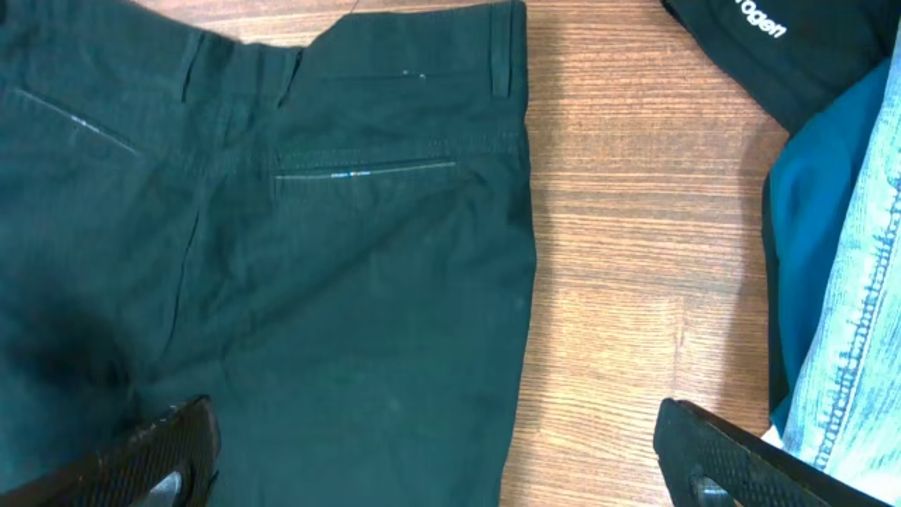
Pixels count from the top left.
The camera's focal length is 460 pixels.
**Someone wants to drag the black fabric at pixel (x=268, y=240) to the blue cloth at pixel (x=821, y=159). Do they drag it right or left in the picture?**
Right.

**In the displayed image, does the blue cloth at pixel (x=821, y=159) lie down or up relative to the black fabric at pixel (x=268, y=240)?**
Up.

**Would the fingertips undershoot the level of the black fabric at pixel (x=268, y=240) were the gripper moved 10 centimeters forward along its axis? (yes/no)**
Yes.

